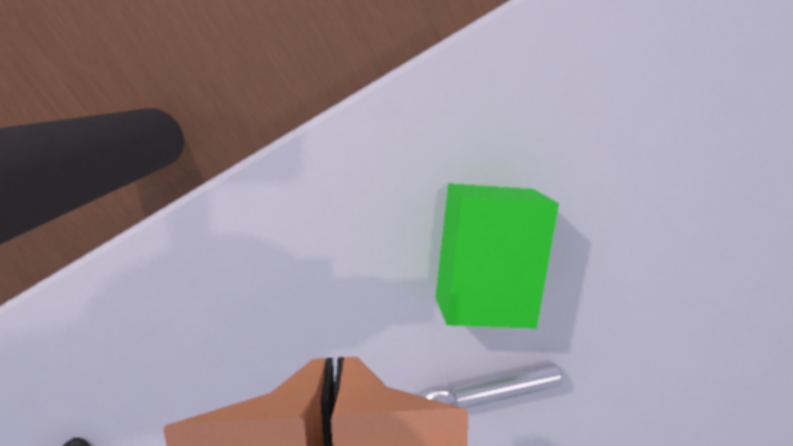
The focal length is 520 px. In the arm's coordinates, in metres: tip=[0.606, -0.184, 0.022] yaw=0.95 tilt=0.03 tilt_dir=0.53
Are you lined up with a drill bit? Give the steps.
Drill bit: pixel (500, 387)
Spot straight below the gripper: (341, 264)
Error right in the picture ≈ 0.068 m
Error up in the picture ≈ -0.059 m
Picture right, in the arm's axes = (cos(yaw), sin(yaw)) = (cos(0.95), sin(0.95)) = (0.582, 0.813)
Picture up, in the arm's axes = (-sin(yaw), cos(yaw)) = (-0.813, 0.582)
Move = error right × picture right + error up × picture up = 0.068 × (0.582, 0.813) + (-0.059) × (-0.813, 0.582) = (0.088, 0.021) m
Goal = tip + move = (0.606, -0.184) + (0.088, 0.021) = (0.694, -0.163) m
Distance to move = √(0.088² + 0.021²) = 0.090 m
Lined up (within 0.02 m)? 0.090 ≥ 0.02, so no
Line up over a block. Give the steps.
Block: pixel (494, 256)
Spot straight below the gripper: (341, 264)
Error right in the picture ≈ 0.058 m
Error up in the picture ≈ 0.010 m
Picture right, in the arm's axes = (cos(yaw), sin(yaw)) = (cos(0.95), sin(0.95)) = (0.582, 0.813)
Picture up, in the arm's axes = (-sin(yaw), cos(yaw)) = (-0.813, 0.582)
Move = error right × picture right + error up × picture up = 0.058 × (0.582, 0.813) + 0.010 × (-0.813, 0.582) = (0.026, 0.053) m
Goal = tip + move = (0.606, -0.184) + (0.026, 0.053) = (0.632, -0.131) m
Distance to move = √(0.026² + 0.053²) = 0.059 m
Lined up before the move (within 0.02 m)? 0.059 ≥ 0.02, so no
